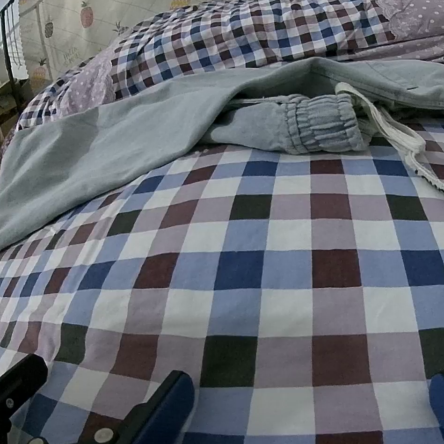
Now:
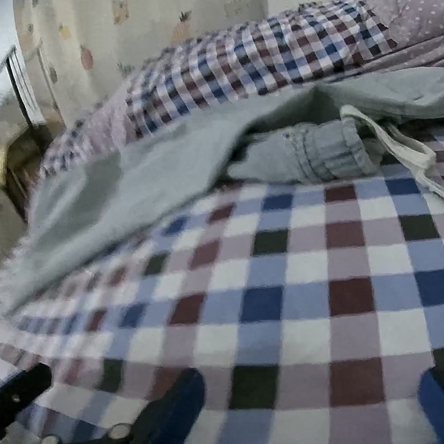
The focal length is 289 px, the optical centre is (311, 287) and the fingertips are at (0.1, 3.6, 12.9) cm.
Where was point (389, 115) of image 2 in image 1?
[383, 99]
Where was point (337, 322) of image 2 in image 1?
[320, 294]
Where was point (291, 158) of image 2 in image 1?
[281, 126]
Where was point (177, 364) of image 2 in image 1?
[144, 332]
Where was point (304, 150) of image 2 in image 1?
[295, 118]
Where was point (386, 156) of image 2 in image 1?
[376, 137]
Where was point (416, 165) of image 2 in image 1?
[407, 148]
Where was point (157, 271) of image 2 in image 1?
[128, 229]
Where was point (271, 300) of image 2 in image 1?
[250, 266]
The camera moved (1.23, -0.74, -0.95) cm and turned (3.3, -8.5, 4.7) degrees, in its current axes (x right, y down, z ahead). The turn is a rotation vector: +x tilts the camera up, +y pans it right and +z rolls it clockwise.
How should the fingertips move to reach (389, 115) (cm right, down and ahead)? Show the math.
Same point in image 1: (383, 99)
Lens distortion: too large to triangulate
Depth ≈ 23.7 cm
Right of the camera ≈ 7.6 cm
Down from the camera ≈ -16.8 cm
From the fingertips = (right, down, depth) - fingertips = (7.6, -16.8, 23.7) - (0.1, 3.6, 12.9) = (7.5, -20.4, 10.8) cm
Would closing now pinch that exact spot? no
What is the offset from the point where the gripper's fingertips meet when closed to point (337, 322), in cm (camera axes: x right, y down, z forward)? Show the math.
Same point in image 1: (320, 294)
Lens distortion: small
Corrected for the turn = (320, 294) rotated by (-3.3, 8.5, -4.7) degrees = (365, 308)
Shift in x = 365 - 337 = 28 px
Pixels from centre = 365 - 311 = 54 px
Depth = (focal length * move right - pixels from centre * move ahead) / shift = (289 * 1.23 - 54 * (-0.95)) / 28 = (355.47 - (-51.3)) / 28 = 406.77 / 28 = 14.5 cm
Right of the camera = (x - centre x) * depth / focal length = (337 - 311) * 14.5 / 289 = 1.3 cm
Down from the camera = (y - centre y) * depth / focal length = (322 - 287) * 14.5 / 289 = 1.8 cm
From the fingertips = (right, down, depth) - fingertips = (1.3, 1.8, 14.5) - (0.1, 3.6, 12.9) = (1.2, -1.8, 1.6) cm
Would closing now pinch that exact spot? no
